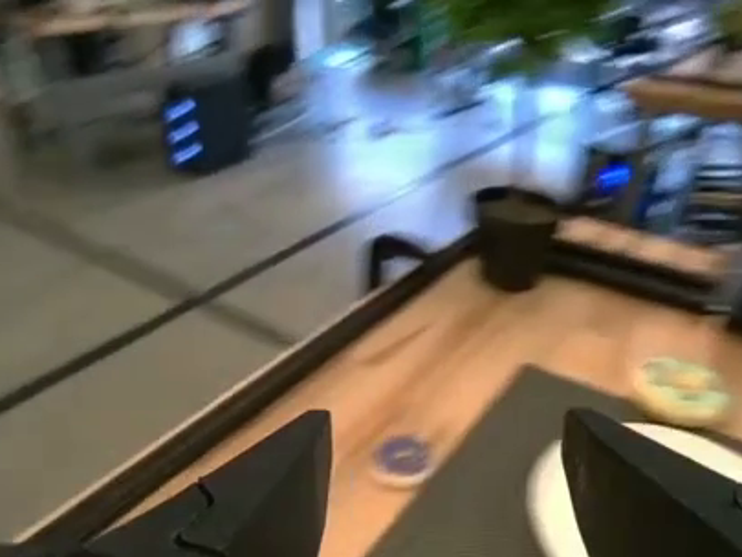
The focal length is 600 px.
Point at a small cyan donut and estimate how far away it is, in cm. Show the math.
Position in the image: (403, 464)
Edge pixels: (374, 461), (431, 461)
Size in the image = 431 − 374 = 57 px
True size ≈ 4.6 cm
Depth = focal length × true size / size in the image = 600 × 4.6 / 57 = 48.4 cm
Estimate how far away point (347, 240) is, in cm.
277.2
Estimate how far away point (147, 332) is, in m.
2.068
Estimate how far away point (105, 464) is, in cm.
155.3
